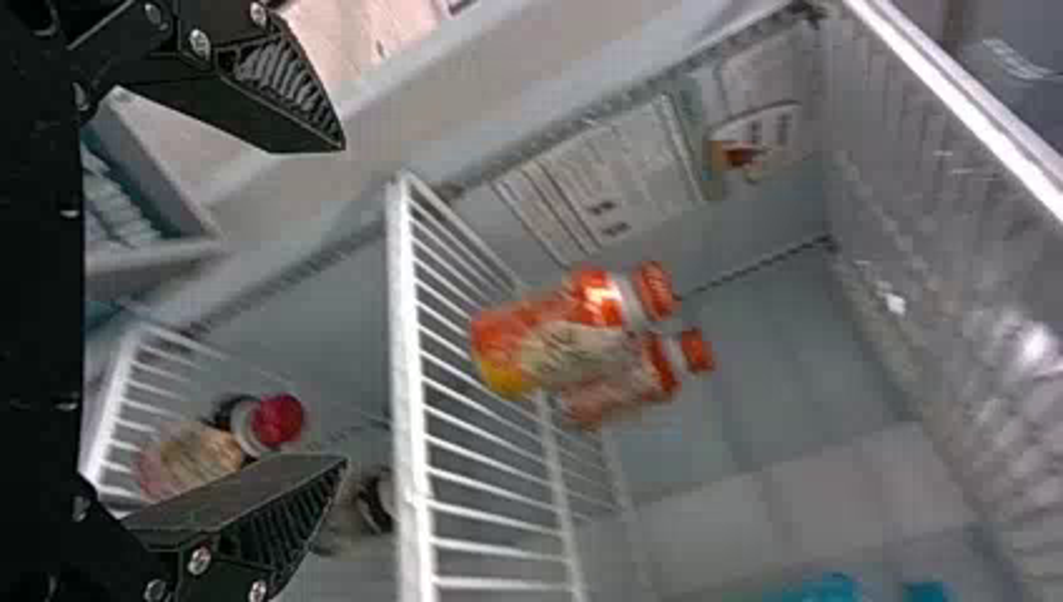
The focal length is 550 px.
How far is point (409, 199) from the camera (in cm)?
37.3
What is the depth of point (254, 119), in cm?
14.2
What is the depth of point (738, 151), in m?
0.429
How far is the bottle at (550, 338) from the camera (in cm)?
34.1
